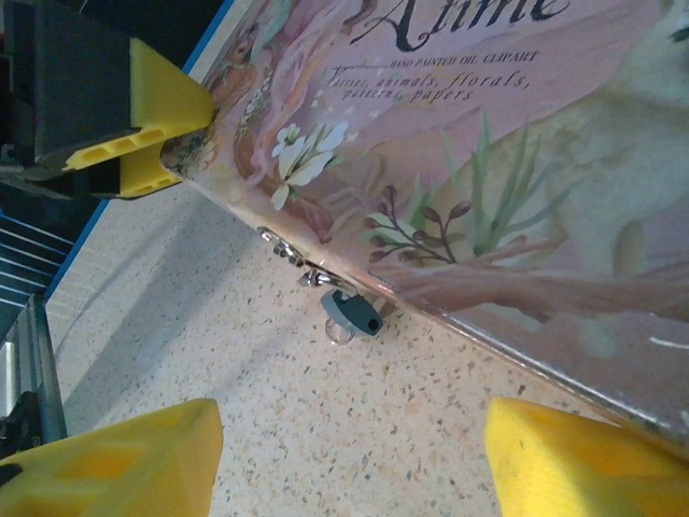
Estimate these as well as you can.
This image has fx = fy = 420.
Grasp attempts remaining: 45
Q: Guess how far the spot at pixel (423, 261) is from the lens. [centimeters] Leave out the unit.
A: 8.8
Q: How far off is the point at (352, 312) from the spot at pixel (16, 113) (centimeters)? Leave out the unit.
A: 15.3
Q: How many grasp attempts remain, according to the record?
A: 45 grasp attempts
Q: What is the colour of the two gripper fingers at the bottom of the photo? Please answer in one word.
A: Yellow
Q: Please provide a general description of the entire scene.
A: A box-like object with a glossy pink cover, decorated with painted flowers and plants, rests on a pale speckled surface. A metal clasp is attached to its edge, with a small grey-blue piece and a ring hanging beside it. Yellow gripper parts are visible along the left and lower edges of the photo.
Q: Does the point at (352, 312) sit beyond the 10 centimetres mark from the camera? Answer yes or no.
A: yes
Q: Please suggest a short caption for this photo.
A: Floral-decorated case with a metal clasp
